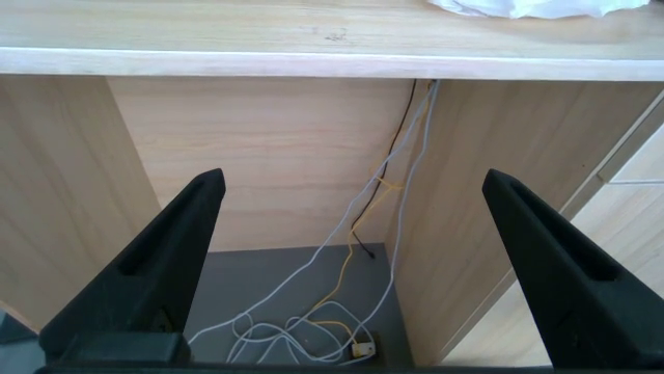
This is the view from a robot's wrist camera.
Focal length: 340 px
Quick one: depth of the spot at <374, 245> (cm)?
That's 122.8 cm.
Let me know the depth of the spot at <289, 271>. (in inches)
45.1 in from the camera.
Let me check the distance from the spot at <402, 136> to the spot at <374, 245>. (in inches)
Just about 18.6 in.
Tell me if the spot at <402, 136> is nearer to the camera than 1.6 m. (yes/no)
yes
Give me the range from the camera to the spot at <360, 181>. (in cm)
Close to 101.9 cm.
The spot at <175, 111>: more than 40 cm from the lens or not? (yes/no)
yes
